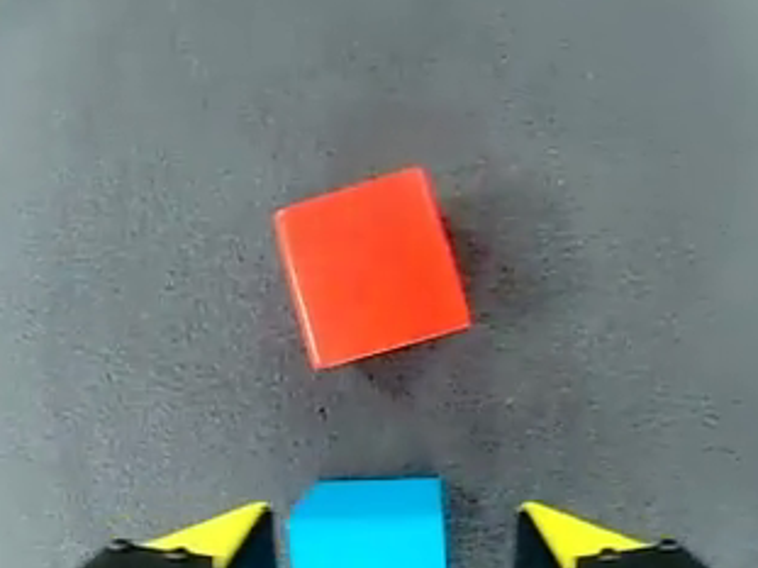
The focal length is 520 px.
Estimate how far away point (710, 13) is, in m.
0.11
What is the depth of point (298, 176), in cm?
11.8
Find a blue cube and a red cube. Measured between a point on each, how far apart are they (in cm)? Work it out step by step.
Blue cube: at (369, 564), depth ≈ 8.4 cm
Red cube: at (374, 266), depth ≈ 8.6 cm
Difference across the image ≈ 5.2 cm
Depth difference = 8.6 - 8.4 = 0.2 cm
Total distance = √(difference across the image² + depth difference²) = √(5.2² + 0.2²) = 5.2 cm
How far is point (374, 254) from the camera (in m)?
0.09
